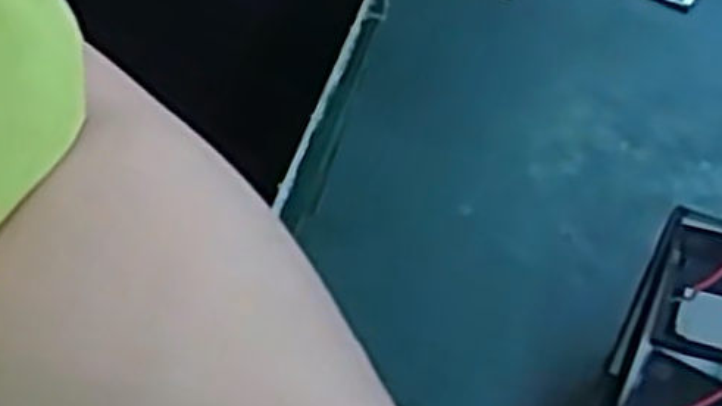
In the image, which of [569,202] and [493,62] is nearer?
[569,202]

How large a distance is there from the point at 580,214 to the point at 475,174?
1.30 inches

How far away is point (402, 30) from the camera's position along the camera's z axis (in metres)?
0.394

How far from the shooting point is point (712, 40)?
406 mm

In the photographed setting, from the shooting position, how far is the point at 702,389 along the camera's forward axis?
243mm

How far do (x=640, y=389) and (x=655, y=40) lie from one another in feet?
0.633

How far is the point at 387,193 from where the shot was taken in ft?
1.125

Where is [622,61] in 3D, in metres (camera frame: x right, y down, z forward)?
(0.089, -0.048, 0.397)

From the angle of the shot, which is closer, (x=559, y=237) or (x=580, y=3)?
(x=559, y=237)

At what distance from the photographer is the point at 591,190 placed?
35.4 centimetres

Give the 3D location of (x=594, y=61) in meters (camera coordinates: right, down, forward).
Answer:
(0.079, -0.048, 0.395)

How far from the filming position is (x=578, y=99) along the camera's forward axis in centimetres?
38.0

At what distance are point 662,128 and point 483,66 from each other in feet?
0.200

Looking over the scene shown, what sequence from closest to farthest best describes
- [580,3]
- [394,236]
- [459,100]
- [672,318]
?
[672,318]
[394,236]
[459,100]
[580,3]

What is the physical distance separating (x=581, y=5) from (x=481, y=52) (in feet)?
0.165

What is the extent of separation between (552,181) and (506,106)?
0.106 feet

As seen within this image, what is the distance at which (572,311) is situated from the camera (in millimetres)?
323

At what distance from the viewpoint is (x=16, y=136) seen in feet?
0.833

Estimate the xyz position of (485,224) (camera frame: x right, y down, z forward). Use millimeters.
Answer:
(36, 6, 340)

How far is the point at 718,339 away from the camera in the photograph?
0.804ft

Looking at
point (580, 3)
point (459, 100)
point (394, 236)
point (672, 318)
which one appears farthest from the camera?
point (580, 3)

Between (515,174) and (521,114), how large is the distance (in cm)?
2.8
